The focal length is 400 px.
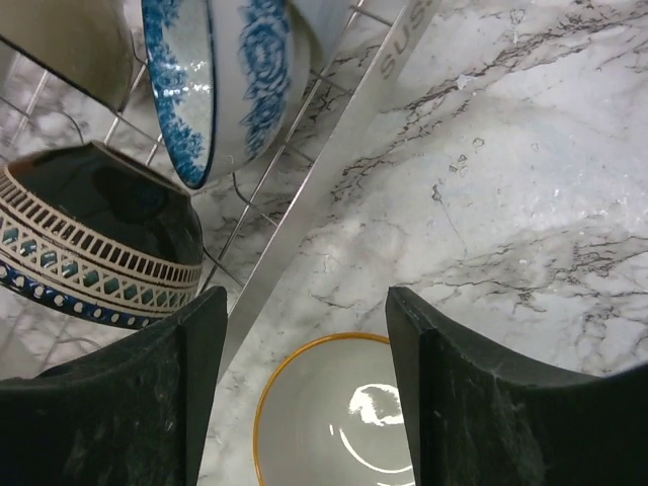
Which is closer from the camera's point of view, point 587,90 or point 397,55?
point 397,55

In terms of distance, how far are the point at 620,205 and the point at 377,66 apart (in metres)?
0.137

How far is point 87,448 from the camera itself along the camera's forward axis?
0.198 feet

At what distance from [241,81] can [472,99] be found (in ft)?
0.461

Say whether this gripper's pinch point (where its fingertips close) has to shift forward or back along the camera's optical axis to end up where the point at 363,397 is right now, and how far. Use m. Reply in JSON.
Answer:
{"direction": "forward", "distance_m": 0.062}

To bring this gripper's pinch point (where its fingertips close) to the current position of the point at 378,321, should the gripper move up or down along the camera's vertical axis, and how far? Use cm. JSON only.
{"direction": "down", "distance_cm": 2.6}

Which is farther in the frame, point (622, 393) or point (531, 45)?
point (531, 45)

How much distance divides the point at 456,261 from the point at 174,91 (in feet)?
0.597

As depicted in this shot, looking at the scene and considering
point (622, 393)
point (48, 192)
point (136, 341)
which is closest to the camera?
point (622, 393)

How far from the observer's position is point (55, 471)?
2.24 inches

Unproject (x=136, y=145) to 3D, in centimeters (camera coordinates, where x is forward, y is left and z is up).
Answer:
(31.3, 15.0, 7.9)

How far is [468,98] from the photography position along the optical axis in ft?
0.732

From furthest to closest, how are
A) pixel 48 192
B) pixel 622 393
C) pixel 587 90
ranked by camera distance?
pixel 587 90 > pixel 48 192 > pixel 622 393

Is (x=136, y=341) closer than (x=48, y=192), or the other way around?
(x=136, y=341)

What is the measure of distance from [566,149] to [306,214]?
0.138 meters

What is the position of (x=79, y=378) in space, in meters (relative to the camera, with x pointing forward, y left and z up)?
(0.069, 0.043, -0.023)

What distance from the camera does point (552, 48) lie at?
209mm

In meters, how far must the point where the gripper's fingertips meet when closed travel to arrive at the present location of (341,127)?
0.074

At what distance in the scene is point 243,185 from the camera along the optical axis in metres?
0.274

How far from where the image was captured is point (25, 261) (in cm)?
14.9

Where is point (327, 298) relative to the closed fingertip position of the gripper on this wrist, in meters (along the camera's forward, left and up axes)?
(0.096, -0.008, -0.014)

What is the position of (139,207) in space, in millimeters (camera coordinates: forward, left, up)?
(177, 83, 17)

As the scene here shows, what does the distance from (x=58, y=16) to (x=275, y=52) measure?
13.6cm

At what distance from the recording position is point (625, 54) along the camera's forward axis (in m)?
0.197

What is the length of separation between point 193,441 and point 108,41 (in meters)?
0.231

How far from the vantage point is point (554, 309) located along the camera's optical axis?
200 millimetres

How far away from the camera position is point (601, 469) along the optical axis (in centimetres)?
4.3
